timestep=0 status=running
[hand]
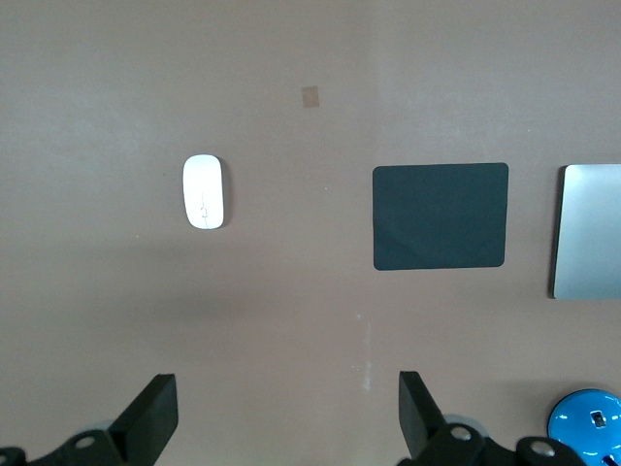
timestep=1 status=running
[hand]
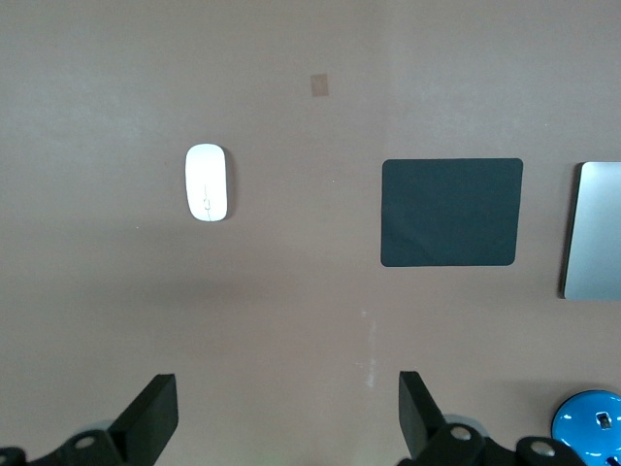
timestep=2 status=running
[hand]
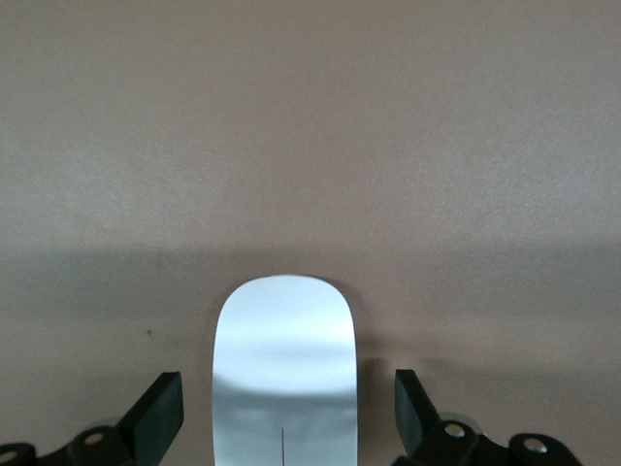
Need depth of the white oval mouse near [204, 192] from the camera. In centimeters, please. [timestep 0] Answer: 57.7
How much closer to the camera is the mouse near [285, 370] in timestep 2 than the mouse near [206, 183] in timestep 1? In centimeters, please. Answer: 40.3
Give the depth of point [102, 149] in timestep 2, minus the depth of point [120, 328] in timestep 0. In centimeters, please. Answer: -46.0
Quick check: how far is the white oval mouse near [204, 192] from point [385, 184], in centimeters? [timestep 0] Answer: 27.8
